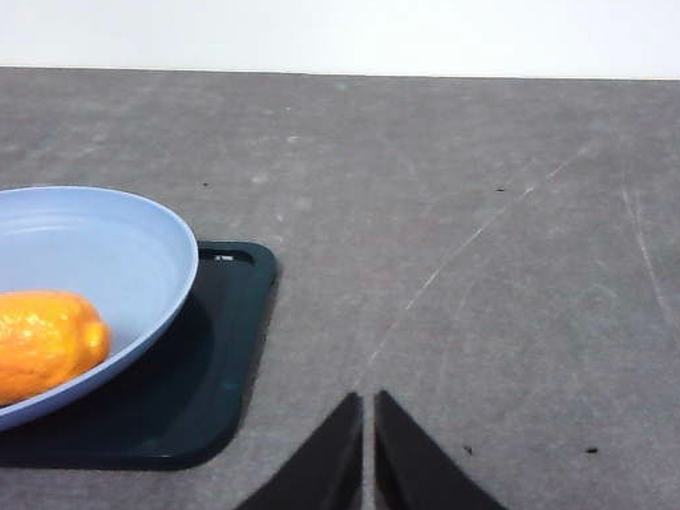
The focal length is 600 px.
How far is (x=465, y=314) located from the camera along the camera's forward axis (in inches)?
12.85

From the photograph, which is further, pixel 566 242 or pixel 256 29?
pixel 256 29

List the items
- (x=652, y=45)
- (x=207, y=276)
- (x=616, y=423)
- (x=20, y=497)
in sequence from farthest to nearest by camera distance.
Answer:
(x=652, y=45) > (x=207, y=276) > (x=616, y=423) > (x=20, y=497)

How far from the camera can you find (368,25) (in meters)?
0.652

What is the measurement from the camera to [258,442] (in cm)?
25.5

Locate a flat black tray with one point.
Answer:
[207,385]

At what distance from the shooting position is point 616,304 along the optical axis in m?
0.332

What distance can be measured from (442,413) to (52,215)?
0.268m

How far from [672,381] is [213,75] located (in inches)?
22.41

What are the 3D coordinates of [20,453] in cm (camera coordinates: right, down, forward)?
(-12.8, 8.0, 24.6)

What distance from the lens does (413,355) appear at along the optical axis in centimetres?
29.9

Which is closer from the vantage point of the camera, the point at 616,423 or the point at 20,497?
the point at 20,497

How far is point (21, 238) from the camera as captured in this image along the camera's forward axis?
370 millimetres

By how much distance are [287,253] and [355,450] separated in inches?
11.26

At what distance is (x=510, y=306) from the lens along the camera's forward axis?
0.332 m

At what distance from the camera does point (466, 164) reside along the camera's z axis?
1.610 ft

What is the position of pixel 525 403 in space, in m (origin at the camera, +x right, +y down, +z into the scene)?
(0.085, 0.068, 0.271)

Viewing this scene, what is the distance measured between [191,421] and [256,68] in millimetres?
510
